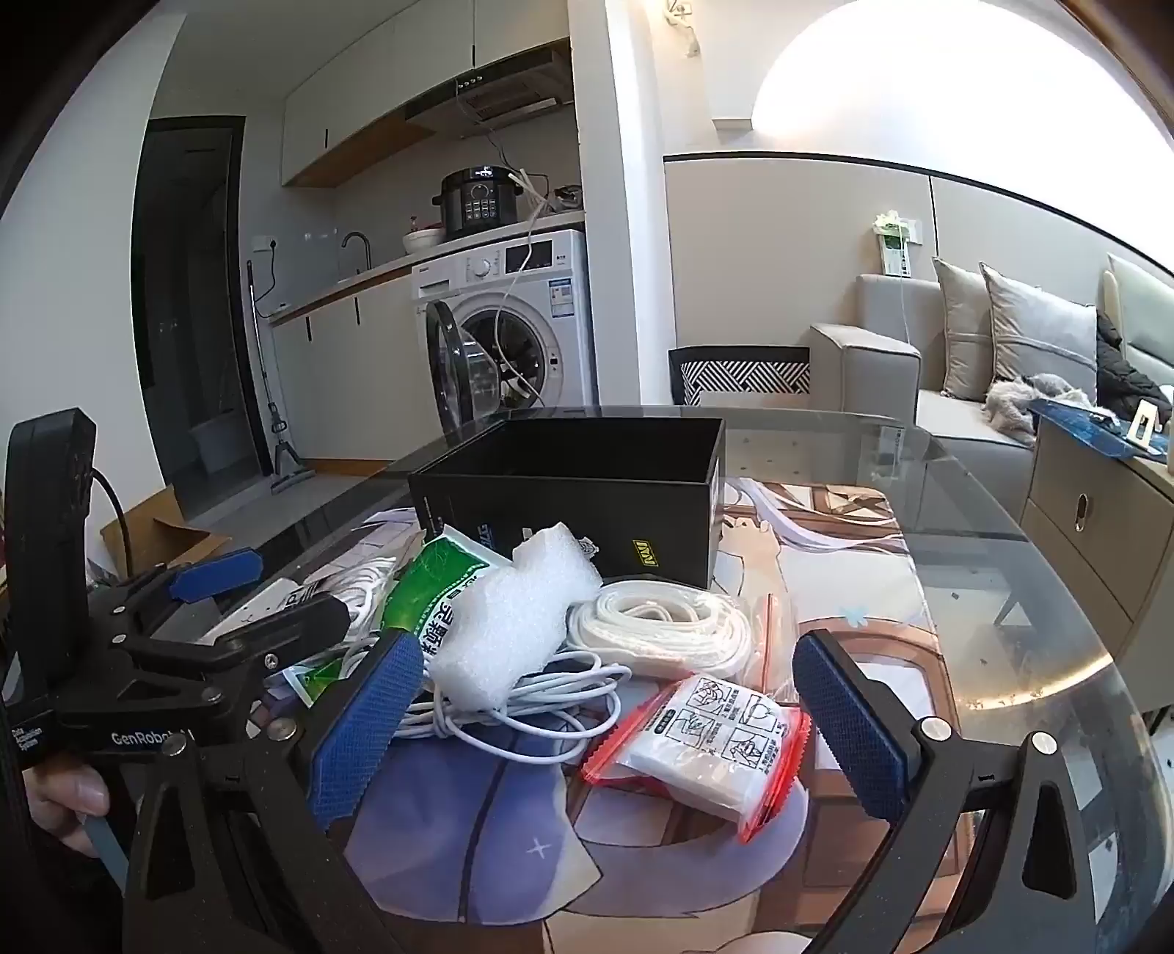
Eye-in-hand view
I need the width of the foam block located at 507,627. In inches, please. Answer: roughly 1.7 in
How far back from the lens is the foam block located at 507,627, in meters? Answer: About 0.161 m.
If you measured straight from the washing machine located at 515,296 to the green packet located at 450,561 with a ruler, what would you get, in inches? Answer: My estimate is 46.3 in.
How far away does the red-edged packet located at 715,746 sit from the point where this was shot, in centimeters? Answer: It's 13.0 cm away.
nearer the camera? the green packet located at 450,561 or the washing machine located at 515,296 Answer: The green packet.
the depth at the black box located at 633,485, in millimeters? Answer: Close to 211 mm.
